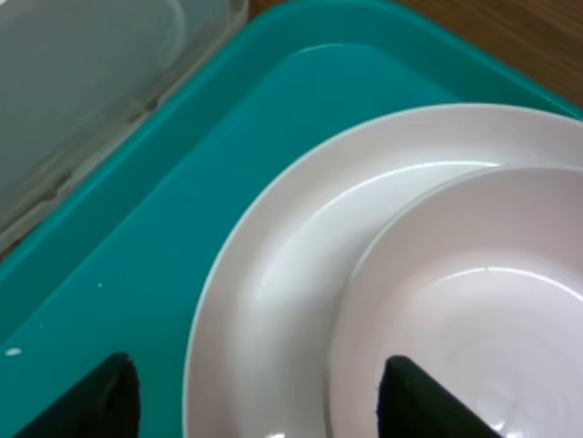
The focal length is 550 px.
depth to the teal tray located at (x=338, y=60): 23.0 centimeters
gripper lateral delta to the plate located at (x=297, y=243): right 1.4 centimeters
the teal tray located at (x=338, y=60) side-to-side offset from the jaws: right 3.3 centimeters
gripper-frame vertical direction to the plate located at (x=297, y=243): down
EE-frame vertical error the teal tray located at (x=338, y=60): up 2.2 centimeters
